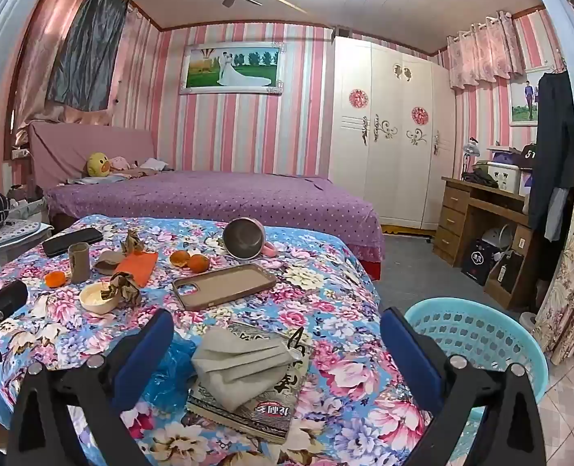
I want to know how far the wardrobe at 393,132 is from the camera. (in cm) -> 237 cm
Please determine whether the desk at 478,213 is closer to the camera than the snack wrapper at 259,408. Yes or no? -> no
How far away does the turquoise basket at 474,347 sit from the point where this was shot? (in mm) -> 312 mm
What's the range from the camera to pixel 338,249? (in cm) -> 55 cm
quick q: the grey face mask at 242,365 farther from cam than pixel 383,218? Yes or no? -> no
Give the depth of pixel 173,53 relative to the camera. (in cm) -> 249 cm
